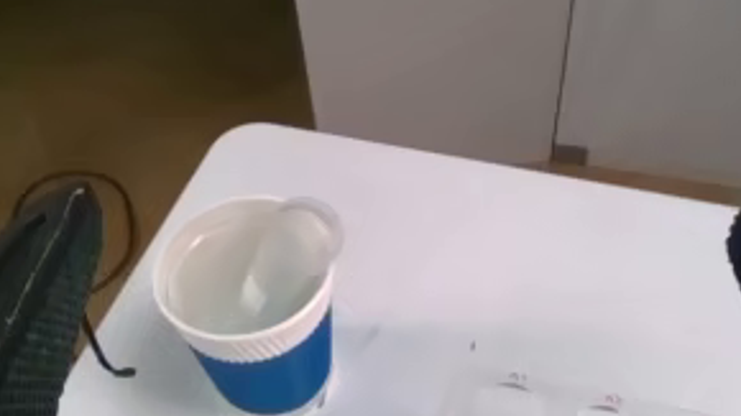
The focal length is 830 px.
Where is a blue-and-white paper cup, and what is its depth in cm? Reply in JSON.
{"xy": [264, 363], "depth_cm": 34.6}
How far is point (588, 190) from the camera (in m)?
0.47
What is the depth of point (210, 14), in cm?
194.0
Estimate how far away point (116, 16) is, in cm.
198.2
